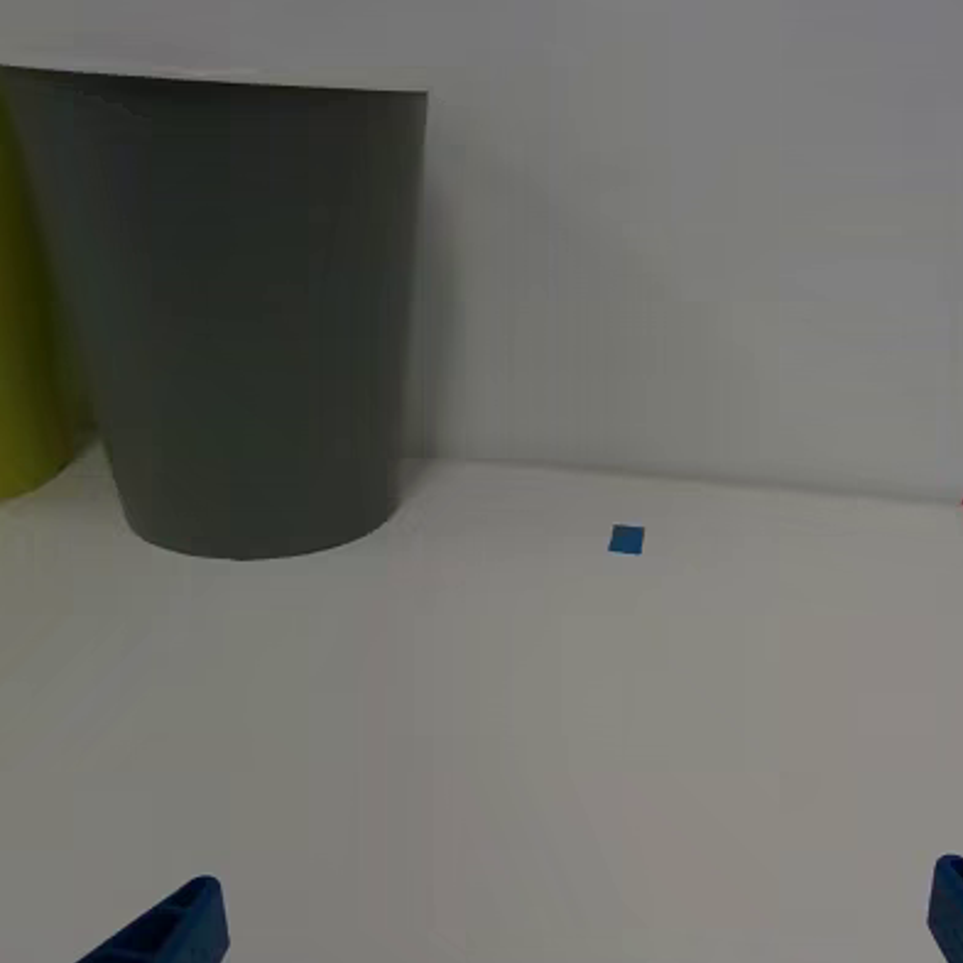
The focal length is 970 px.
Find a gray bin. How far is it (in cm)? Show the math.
Pixel: (238, 312)
Edges: (186, 552), (213, 85)
Apparent size = sqrt((213 - 186)^2 + (552 - 85)^2) = 468 px
Actual size ≈ 23.0 cm
Depth = focal length * actual size / apparent size = 970 * 23.0 / 468 = 47.7 cm
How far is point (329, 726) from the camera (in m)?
0.390
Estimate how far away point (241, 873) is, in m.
0.316
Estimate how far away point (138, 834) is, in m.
0.329
